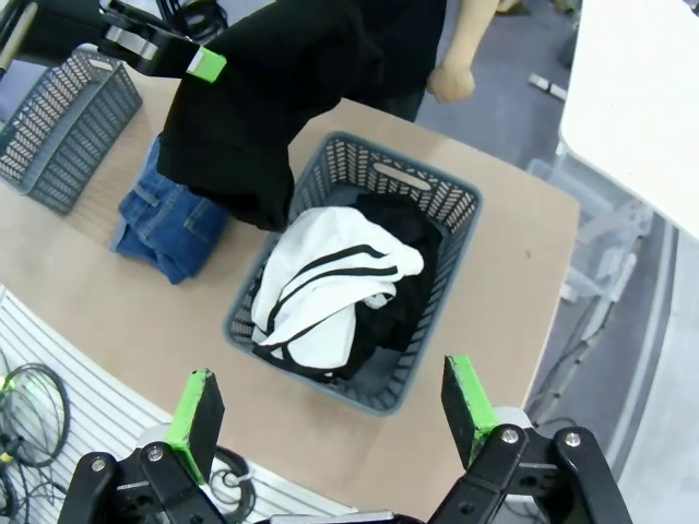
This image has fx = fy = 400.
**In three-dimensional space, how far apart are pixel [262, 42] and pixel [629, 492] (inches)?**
69.9

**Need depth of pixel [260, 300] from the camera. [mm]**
459

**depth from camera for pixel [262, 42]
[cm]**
27.4

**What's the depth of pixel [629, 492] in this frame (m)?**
1.094

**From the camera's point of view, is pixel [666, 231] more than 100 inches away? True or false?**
False

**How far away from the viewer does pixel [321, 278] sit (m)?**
0.399

